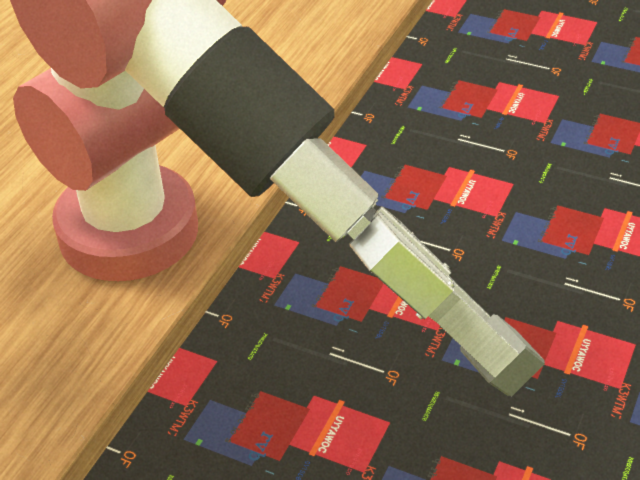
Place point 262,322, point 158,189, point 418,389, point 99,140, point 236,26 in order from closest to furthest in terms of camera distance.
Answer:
point 236,26
point 99,140
point 158,189
point 418,389
point 262,322

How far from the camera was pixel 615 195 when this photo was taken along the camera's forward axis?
2.044m

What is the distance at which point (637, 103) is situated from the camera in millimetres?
2250

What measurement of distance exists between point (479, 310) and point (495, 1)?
6.626ft

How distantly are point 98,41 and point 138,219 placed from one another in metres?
0.273

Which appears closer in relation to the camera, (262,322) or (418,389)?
(418,389)

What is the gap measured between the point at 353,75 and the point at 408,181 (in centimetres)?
105.4

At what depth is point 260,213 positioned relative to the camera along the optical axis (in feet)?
3.007

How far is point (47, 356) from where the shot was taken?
0.804m

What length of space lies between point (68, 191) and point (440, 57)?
1625mm

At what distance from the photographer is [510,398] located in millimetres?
1706

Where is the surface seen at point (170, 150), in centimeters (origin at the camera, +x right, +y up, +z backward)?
(-13.5, 8.1, -97.6)

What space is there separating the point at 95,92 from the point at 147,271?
0.541 feet

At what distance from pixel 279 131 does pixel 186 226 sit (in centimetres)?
27.7

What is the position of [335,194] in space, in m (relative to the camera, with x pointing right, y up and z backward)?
(0.009, 0.025, -0.592)

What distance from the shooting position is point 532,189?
2065mm

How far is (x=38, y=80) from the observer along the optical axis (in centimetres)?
76.4

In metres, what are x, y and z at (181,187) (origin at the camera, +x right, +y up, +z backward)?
(-0.114, 0.043, -0.885)

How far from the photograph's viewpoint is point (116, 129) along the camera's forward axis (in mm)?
768

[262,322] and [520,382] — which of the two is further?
[262,322]

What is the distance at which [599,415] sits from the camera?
65.99 inches

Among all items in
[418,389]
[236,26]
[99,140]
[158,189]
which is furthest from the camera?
[418,389]
